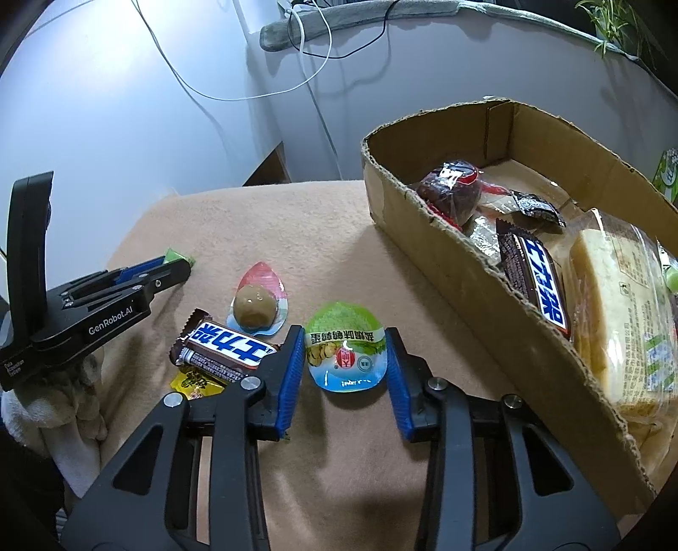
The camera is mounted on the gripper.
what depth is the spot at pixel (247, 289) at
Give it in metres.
0.148 metres
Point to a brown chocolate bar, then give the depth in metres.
(534, 279), 0.097 metres
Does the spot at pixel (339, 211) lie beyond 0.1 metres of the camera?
Yes
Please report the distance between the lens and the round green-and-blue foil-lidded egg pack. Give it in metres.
0.109 metres
